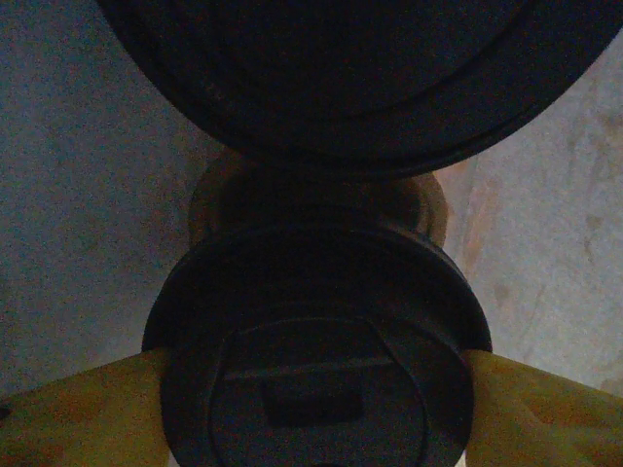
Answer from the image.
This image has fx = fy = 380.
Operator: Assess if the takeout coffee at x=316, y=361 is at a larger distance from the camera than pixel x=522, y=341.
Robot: Nope
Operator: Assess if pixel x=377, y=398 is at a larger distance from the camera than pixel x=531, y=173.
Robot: Nope
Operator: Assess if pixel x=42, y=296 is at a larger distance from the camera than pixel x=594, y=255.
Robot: Yep
